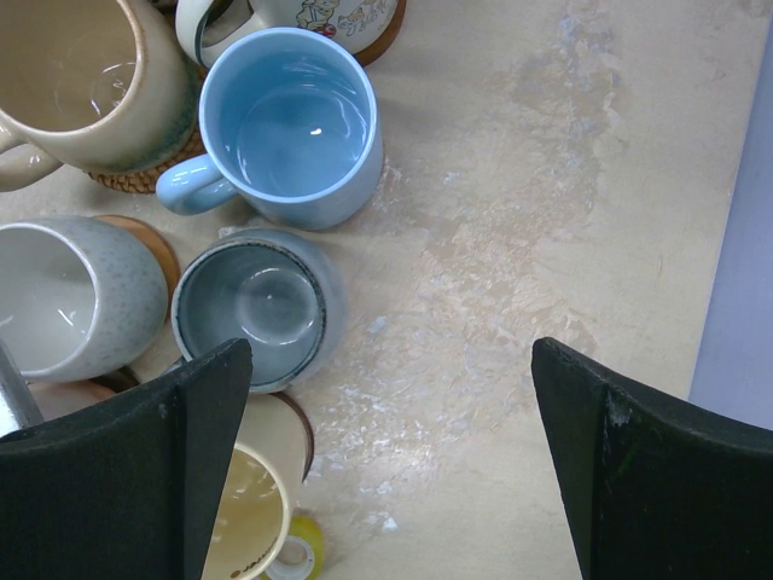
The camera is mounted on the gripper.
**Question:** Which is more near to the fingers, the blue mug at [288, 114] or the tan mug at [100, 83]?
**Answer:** My pick is the blue mug.

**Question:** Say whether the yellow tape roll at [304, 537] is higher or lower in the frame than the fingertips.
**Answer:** In the frame, the yellow tape roll at [304, 537] appears lower than the fingertips.

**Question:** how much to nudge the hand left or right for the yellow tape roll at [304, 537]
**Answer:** It comes to 6.2 cm to the left.

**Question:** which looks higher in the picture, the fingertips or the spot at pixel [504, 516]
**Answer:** The fingertips are higher in the picture.

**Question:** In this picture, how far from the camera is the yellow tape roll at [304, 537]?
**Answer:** It's roughly 33.1 cm from the lens.

